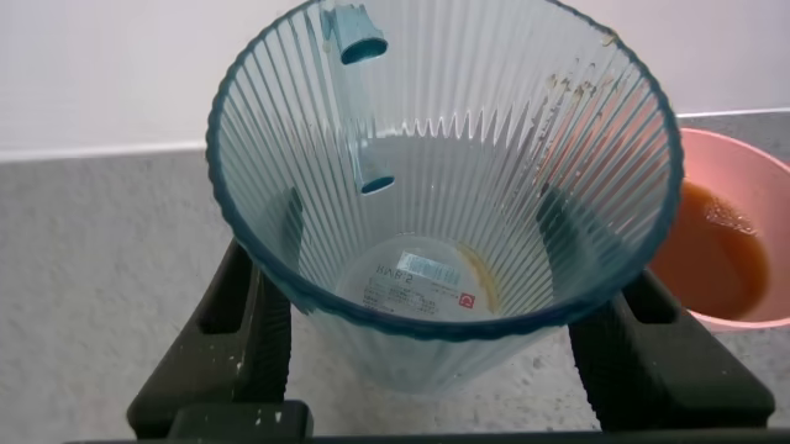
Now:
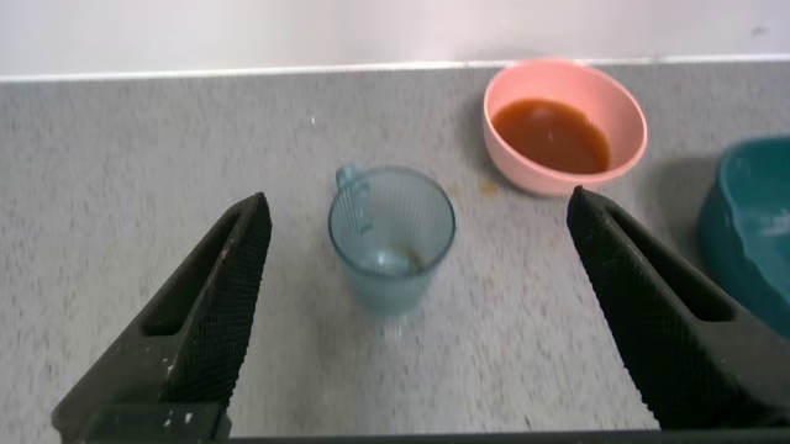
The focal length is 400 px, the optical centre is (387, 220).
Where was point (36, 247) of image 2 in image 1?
[33, 367]
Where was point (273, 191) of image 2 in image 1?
hidden
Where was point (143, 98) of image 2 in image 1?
[166, 173]
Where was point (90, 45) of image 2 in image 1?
[110, 118]
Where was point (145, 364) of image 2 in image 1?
on the gripper
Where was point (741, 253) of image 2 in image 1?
out of view
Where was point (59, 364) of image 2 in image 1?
out of view
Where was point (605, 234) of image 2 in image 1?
on the gripper
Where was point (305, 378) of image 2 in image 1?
out of view
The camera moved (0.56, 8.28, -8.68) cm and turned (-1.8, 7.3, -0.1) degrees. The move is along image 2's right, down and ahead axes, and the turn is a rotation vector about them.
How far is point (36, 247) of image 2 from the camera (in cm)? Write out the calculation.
Match in image 1: (33, 367)
Lens distortion: small
Without the rotation = (33, 367) rotated by (1.8, -7.3, 0.1) degrees = (-65, 371)
Parallax in y = 371 − 247 = 124 px
Pixels from centre = 371 − 220 = 151 px
Depth = (focal length × move down − pixels from centre × move ahead) ÷ parallax = (400 × 8.28 − 151 × (-8.68)) ÷ 124 = (3312 − (-1310.68)) ÷ 124 = 4622.68 ÷ 124 = 37.3 cm
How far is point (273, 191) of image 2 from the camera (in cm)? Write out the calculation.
Match in image 1: hidden, so can't triangulate
Estimated depth ≈ 40.1 cm
